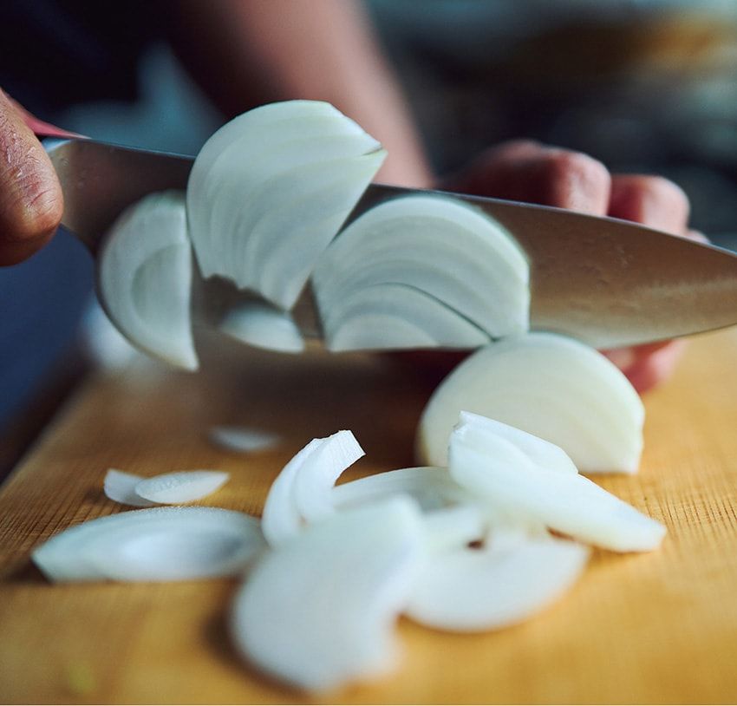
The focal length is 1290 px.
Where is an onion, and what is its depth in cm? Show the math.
Position in the image: (153, 545)
Edges: (32, 556), (261, 537)
Span in pixels = √((261 − 32)² + (556 − 537)²) = 230 px
Real span ≈ 5.8 cm
Depth = focal length × real span ÷ span in pixels = 1290 × 5.8 ÷ 230 = 32.5 cm
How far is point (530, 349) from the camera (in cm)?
36.6
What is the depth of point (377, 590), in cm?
29.0
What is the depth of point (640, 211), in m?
0.421
